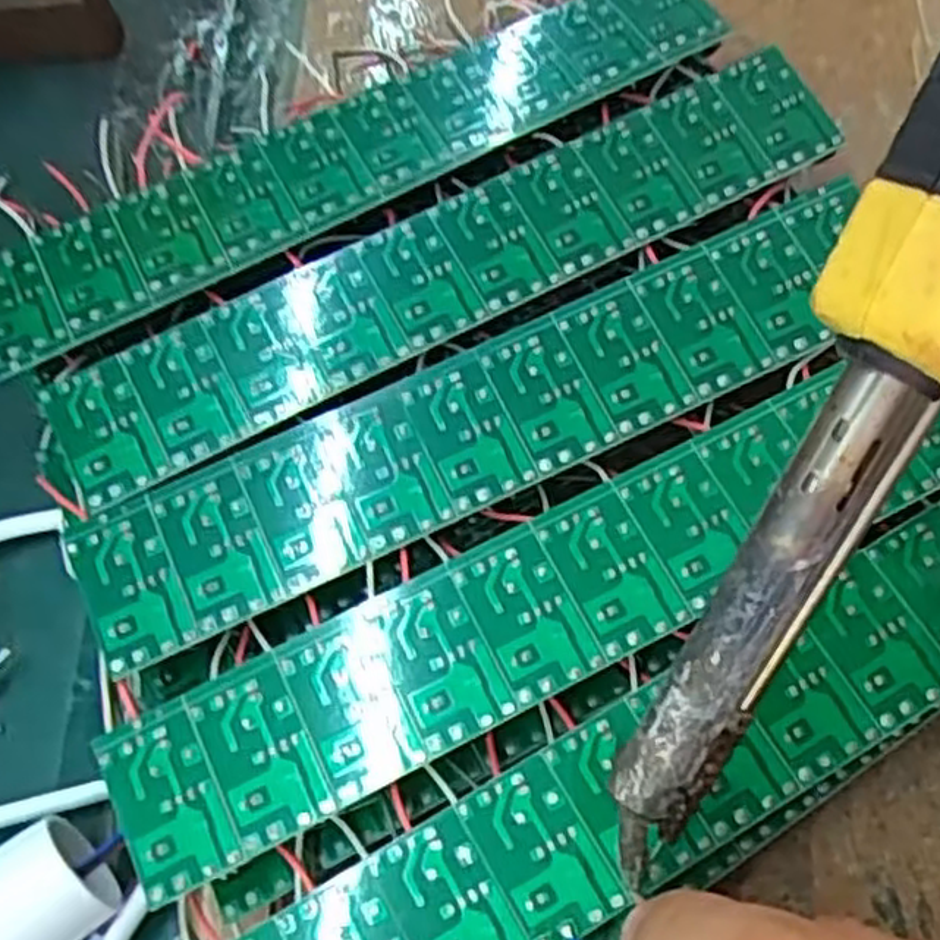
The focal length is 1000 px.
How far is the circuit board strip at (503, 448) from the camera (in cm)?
23.0
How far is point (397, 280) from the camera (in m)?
0.24
